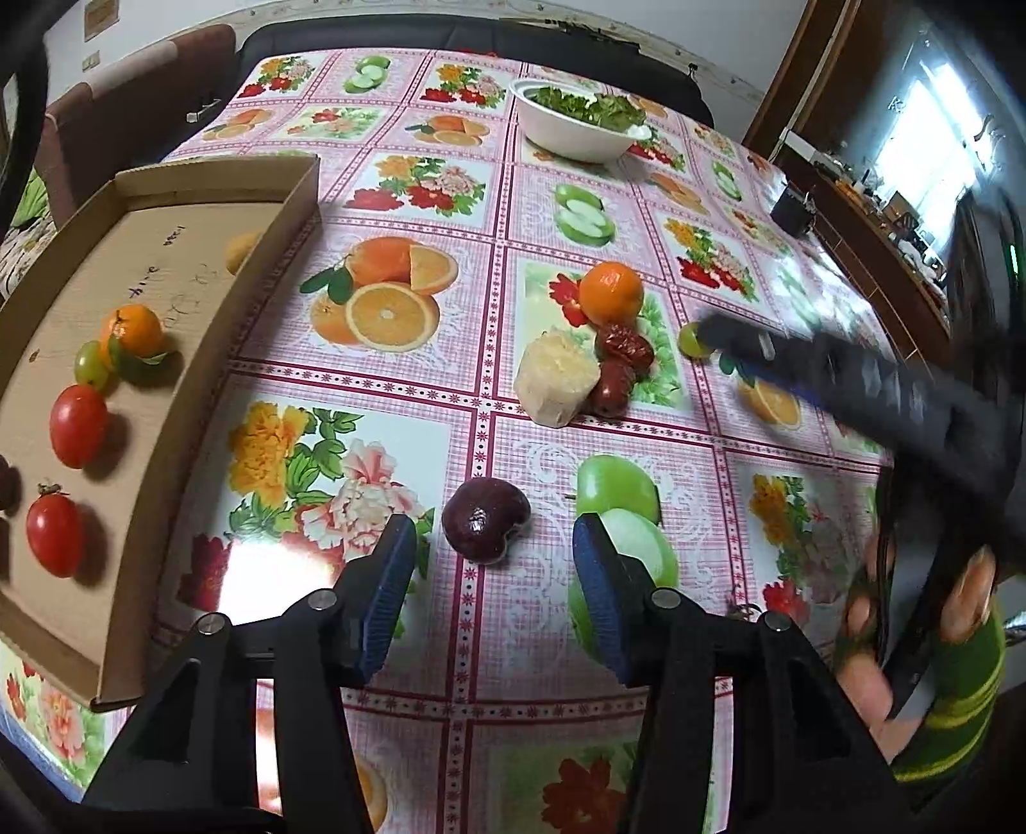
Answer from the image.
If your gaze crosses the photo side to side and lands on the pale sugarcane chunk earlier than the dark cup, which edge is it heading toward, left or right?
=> right
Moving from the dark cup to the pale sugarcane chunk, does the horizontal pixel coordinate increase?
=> no
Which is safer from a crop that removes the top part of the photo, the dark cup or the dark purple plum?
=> the dark purple plum
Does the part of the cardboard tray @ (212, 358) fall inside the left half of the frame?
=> yes
